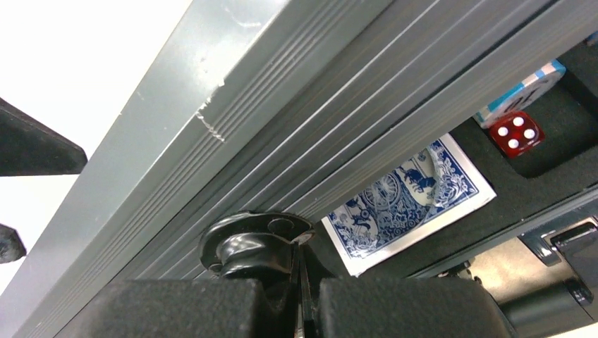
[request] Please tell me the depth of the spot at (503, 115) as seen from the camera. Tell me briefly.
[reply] It's about 5.7 inches away.
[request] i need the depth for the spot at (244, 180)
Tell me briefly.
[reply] That's 3.5 inches.
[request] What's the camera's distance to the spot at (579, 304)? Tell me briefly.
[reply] Looks like 5.9 inches.
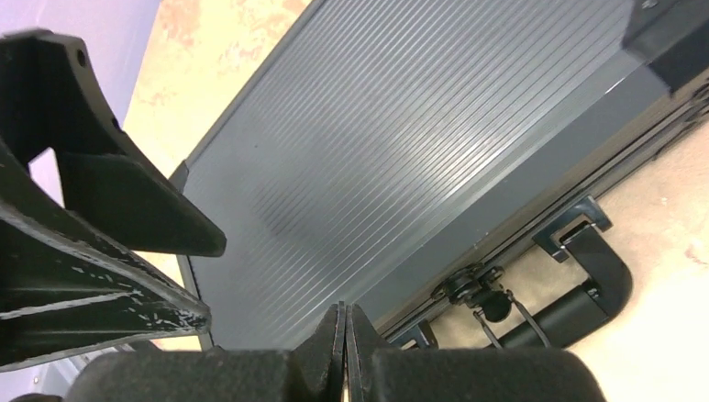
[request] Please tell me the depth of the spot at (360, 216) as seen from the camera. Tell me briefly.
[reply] It's about 8.8 inches away.
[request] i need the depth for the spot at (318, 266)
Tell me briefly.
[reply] That's 9.2 inches.
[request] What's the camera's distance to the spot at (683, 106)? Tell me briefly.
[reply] Looks like 6.9 inches.
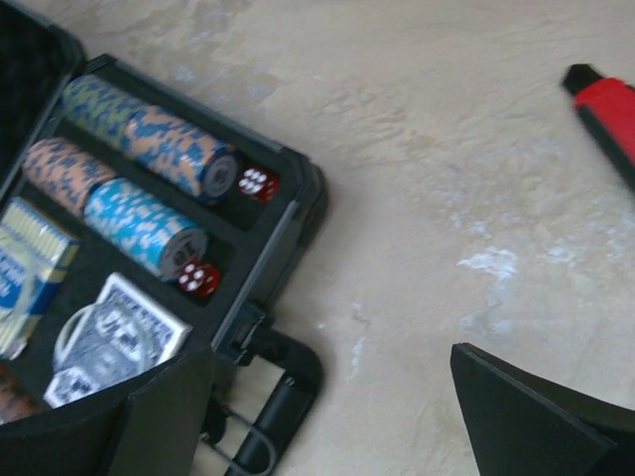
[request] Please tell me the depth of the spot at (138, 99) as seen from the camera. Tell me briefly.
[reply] It's about 11.5 inches away.
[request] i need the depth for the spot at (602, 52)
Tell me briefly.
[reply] That's 10.0 inches.
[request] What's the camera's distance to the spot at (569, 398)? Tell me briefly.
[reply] Looks like 3.3 inches.
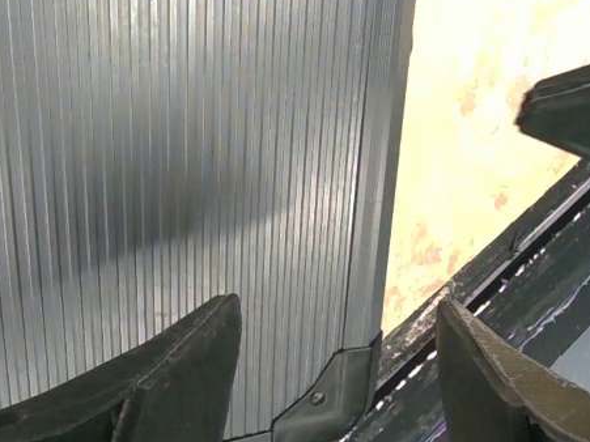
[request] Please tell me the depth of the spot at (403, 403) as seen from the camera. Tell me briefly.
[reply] It's about 15.7 inches away.
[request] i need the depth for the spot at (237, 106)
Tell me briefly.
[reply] That's 7.1 inches.
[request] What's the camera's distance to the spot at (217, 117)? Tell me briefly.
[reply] Looks like 7.0 inches.
